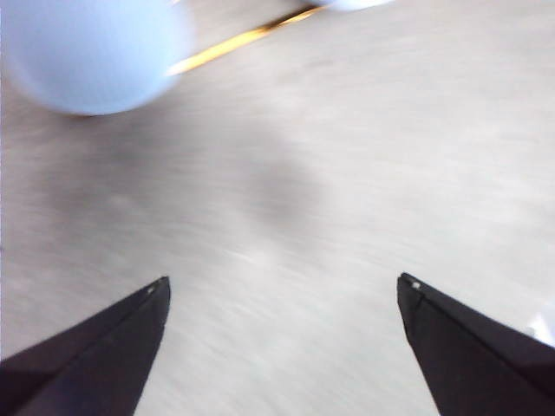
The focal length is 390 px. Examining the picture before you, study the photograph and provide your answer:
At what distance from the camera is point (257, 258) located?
23.7 cm

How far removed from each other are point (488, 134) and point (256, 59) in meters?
0.172

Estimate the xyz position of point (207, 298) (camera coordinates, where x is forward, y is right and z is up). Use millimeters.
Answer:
(228, -44, -52)

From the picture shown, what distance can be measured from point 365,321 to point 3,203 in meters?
0.217

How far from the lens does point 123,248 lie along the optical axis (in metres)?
0.223

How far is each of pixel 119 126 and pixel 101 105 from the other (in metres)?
0.049

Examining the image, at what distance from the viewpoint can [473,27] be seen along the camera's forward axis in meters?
0.292

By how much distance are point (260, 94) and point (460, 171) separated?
0.147m

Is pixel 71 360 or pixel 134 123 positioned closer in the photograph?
pixel 71 360

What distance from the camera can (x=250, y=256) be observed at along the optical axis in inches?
9.29

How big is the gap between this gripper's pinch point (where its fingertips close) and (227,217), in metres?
0.111

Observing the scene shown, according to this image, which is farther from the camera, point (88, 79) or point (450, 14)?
point (450, 14)

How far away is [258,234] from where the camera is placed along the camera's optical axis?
0.239m

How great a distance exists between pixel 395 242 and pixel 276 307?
8.9 centimetres

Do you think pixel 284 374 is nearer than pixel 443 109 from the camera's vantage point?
Yes

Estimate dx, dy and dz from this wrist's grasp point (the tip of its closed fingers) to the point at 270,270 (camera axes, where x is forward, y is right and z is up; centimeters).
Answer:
(10.5, -0.8, -1.1)

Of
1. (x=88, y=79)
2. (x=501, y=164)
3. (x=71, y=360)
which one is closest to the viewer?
(x=71, y=360)

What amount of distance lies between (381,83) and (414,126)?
0.037 meters

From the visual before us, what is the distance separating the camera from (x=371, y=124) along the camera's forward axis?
0.265m

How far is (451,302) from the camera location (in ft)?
0.354

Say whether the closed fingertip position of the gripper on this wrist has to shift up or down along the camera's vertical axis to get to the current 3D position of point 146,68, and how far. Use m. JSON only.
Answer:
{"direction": "up", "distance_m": 0.090}

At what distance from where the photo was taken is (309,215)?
0.247m

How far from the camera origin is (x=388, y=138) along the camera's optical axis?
0.266 metres

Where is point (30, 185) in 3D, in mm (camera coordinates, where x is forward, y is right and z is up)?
(217, -139, 12)

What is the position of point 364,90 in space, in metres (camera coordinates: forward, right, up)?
(0.267, 0.055, 0.080)

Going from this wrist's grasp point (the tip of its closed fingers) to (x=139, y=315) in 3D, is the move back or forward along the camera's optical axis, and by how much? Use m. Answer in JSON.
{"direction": "back", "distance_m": 0.025}

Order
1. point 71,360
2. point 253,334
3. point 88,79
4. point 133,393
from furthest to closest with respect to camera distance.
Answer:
point 253,334 > point 88,79 > point 133,393 > point 71,360
